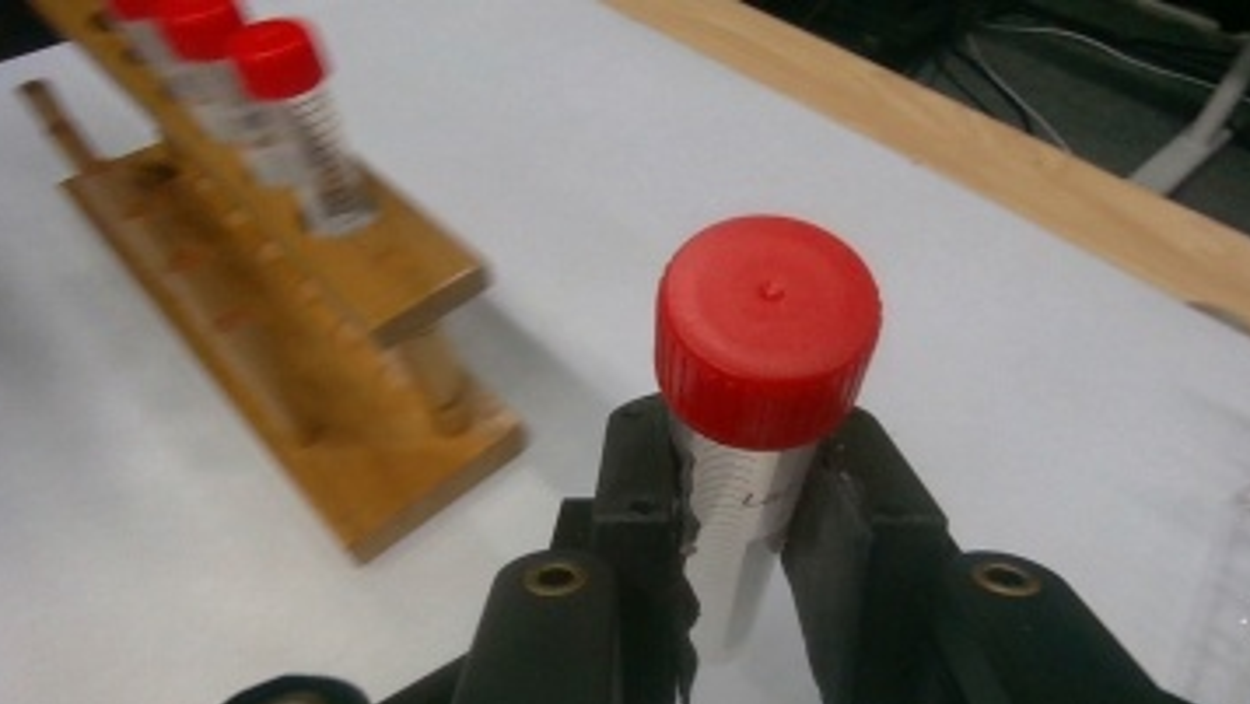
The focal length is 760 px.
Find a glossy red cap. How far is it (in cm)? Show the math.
Location: (768, 295)
Edges: (768, 218), (768, 450)
Apparent size = 450 − 218 = 232 px
Actual size ≈ 2.2 cm
Depth = focal length × actual size ÷ apparent size = 760 × 2.2 ÷ 232 = 7.2 cm
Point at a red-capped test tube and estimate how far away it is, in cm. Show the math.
Location: (271, 47)
Edges: (273, 140), (334, 113)
Apparent size = √((334 − 273)² + (140 − 113)²) = 67 px
Actual size ≈ 1.6 cm
Depth = focal length × actual size ÷ apparent size = 760 × 1.6 ÷ 67 = 18.1 cm
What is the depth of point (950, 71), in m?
1.602
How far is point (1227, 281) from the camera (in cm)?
35.6
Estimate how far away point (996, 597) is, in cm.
6.8
